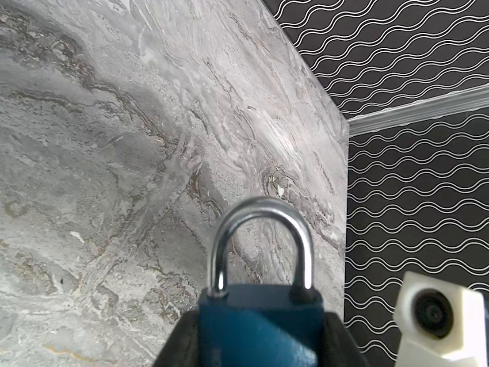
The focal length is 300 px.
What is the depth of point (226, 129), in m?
0.435
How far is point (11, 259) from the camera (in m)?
0.224
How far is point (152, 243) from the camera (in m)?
0.318
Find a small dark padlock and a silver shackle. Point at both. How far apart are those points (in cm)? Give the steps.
Small dark padlock: pixel (258, 322), depth ≈ 8.2 cm
Silver shackle: pixel (258, 207), depth ≈ 8.7 cm
Offset in the image plane ≈ 2.9 cm
Depth offset = 8.7 - 8.2 = 0.5 cm
Straight-line distance = √(offset in the image plane² + depth offset²) = √(2.9² + 0.5²) = 2.9 cm
